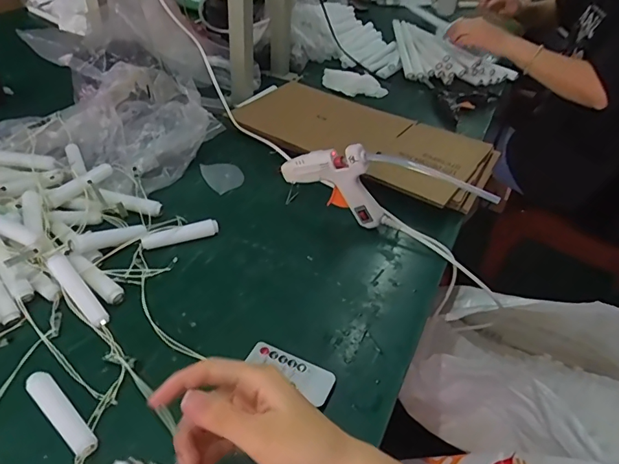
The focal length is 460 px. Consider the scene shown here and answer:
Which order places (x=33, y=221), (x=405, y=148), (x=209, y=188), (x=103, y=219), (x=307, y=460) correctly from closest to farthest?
1. (x=307, y=460)
2. (x=33, y=221)
3. (x=103, y=219)
4. (x=209, y=188)
5. (x=405, y=148)

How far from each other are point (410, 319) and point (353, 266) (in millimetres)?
93

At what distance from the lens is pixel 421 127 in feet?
2.631

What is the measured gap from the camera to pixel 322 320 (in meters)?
0.488

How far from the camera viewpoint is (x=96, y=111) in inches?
25.87

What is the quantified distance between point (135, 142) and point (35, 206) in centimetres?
17.4

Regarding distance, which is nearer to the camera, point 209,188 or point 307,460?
point 307,460

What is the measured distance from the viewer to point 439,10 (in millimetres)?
1865

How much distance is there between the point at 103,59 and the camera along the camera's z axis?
0.699 meters

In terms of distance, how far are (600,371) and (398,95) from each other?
68.9 centimetres

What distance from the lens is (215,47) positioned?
0.982 meters

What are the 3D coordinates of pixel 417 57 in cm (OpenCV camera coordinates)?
(25.5, -41.1, 108.9)

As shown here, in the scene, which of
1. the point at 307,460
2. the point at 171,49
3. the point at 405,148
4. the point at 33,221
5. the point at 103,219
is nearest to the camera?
the point at 307,460

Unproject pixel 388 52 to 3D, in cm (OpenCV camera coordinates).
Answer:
(19.9, -45.5, 117.0)

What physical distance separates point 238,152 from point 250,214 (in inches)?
6.18

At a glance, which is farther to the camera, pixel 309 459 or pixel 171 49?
pixel 171 49

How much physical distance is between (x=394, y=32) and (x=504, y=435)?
993mm

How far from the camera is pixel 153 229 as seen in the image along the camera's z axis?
0.561 m

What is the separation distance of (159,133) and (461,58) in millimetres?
751

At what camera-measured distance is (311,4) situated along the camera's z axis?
3.585 ft

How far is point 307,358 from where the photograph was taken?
1.474 ft

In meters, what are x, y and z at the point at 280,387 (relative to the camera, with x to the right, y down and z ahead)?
(-0.019, 0.101, 0.300)

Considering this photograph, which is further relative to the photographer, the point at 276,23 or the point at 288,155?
the point at 276,23
